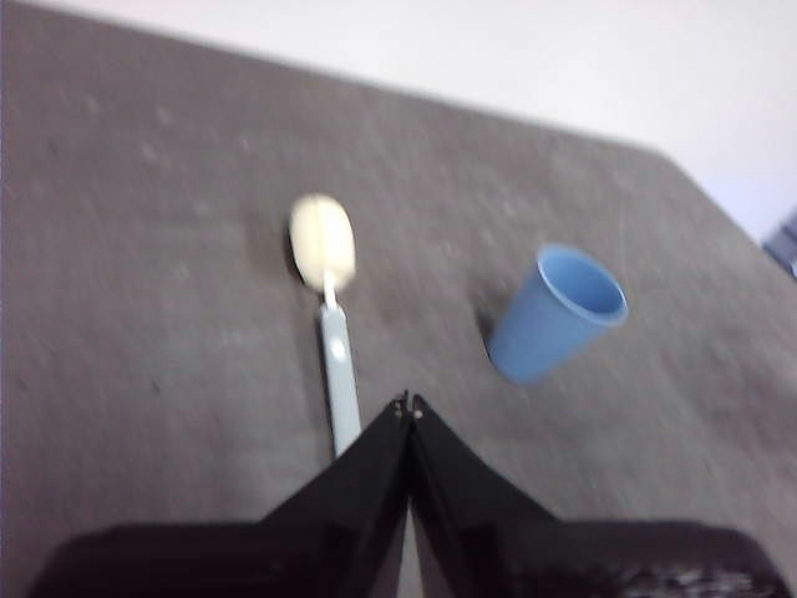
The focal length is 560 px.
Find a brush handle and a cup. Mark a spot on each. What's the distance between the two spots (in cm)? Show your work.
Brush handle: pixel (341, 389), depth ~ 39.9 cm
Cup: pixel (565, 327), depth ~ 43.5 cm
Offset across the image ~ 17.3 cm
Depth offset = 43.5 - 39.9 = 3.6 cm
Distance = sqrt(offset across the image**2 + depth offset**2) = sqrt(17.3**2 + 3.6**2) = 17.7 cm
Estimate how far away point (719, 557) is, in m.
0.05
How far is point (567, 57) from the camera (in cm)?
90.3
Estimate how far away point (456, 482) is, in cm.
8.9
